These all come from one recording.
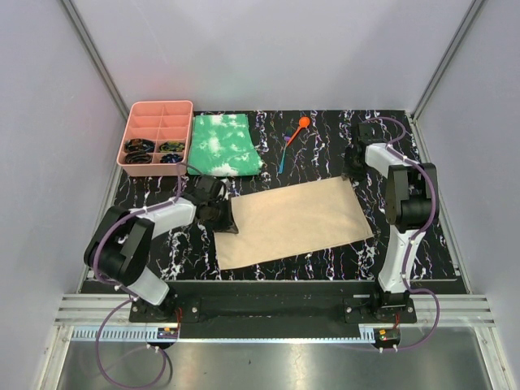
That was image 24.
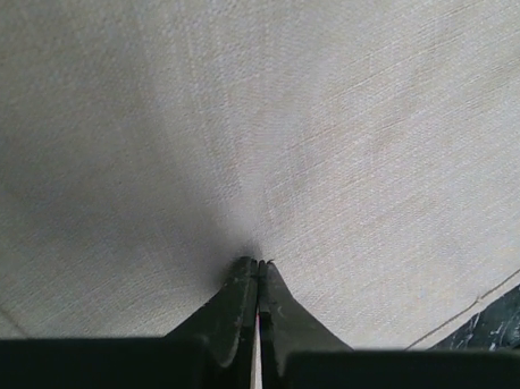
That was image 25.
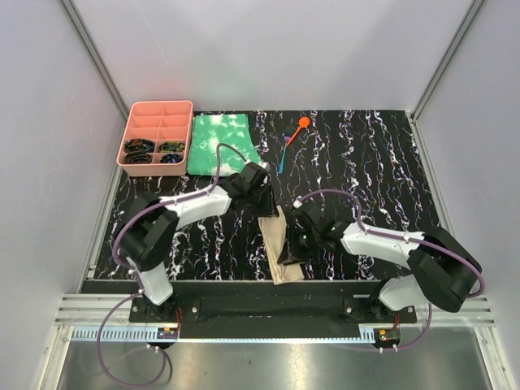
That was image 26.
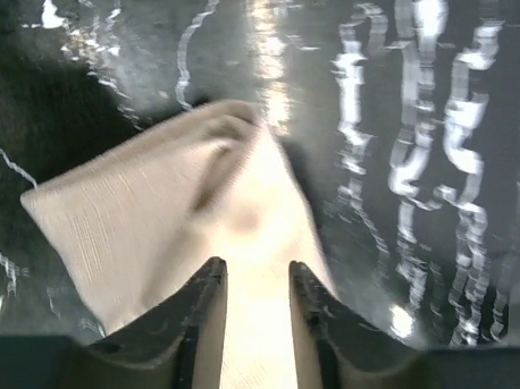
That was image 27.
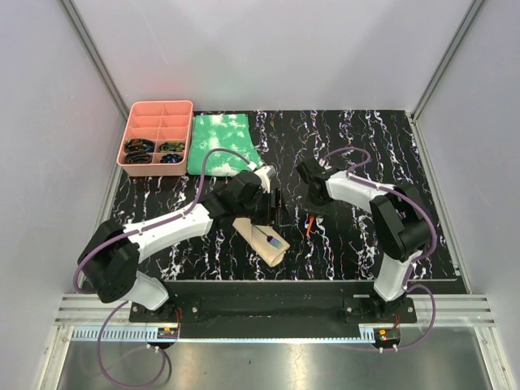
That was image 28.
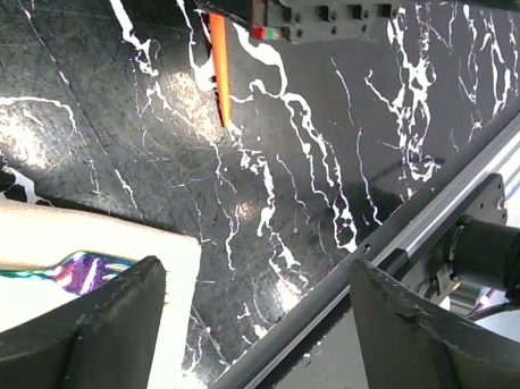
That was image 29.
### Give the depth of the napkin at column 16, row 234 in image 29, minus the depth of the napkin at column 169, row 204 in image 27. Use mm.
52mm

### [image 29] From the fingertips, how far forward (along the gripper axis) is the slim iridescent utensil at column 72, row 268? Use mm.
35mm

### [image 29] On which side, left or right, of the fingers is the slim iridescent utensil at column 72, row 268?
left

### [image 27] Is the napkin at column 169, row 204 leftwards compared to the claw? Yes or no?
yes

